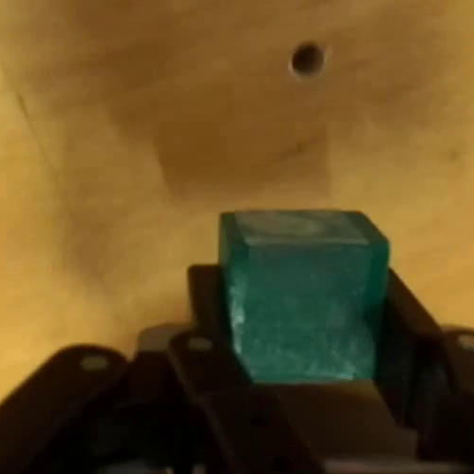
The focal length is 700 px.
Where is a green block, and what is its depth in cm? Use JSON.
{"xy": [302, 256], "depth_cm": 14.5}
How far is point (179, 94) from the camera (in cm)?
19.7
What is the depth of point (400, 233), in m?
0.226
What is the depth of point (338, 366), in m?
0.151
